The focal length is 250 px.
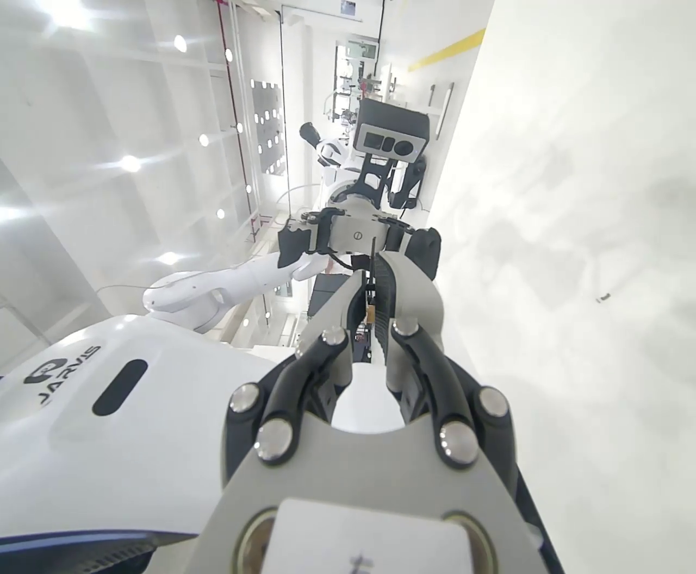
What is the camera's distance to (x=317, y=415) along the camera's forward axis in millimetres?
77

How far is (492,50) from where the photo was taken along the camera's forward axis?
1.386 feet

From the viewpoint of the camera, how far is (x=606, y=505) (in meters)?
0.18

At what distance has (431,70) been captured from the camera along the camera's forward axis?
2927 mm

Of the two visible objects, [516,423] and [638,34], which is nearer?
[638,34]

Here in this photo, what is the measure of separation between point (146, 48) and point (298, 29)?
3060 millimetres

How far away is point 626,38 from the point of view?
20.8cm

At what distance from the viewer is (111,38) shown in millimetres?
3410

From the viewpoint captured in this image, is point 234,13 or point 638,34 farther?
point 234,13

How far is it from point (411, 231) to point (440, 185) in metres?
0.41

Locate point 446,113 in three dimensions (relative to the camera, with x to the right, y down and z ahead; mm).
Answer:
(768, -1534, 2387)

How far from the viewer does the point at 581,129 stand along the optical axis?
0.24m

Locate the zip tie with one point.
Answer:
(373, 250)

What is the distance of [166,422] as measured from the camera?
307 millimetres

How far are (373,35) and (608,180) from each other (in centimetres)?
727.2

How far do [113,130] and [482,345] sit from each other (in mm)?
5569

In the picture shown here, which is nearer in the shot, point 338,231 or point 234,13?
point 338,231

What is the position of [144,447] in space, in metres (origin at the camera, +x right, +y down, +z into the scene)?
(-0.262, 0.209, 0.283)
